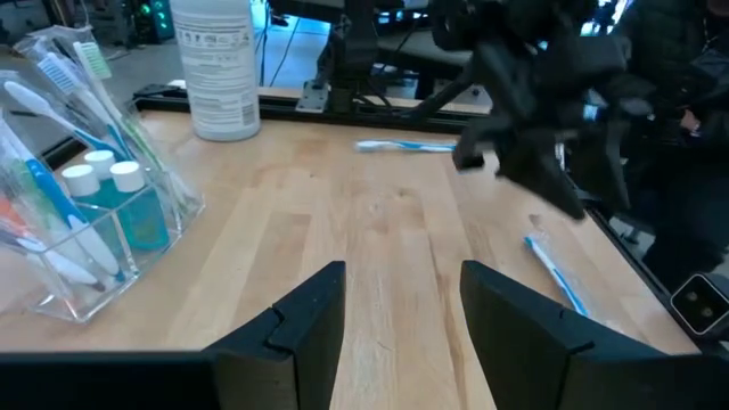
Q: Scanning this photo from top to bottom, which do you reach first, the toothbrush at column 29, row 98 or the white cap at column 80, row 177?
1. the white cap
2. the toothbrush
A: 2. the toothbrush
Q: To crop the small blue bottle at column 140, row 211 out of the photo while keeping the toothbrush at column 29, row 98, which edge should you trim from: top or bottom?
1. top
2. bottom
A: 2. bottom
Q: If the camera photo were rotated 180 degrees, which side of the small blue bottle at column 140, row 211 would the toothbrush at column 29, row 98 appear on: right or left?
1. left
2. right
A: 2. right
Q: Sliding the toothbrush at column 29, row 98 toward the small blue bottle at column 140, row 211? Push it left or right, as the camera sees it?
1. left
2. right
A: 2. right
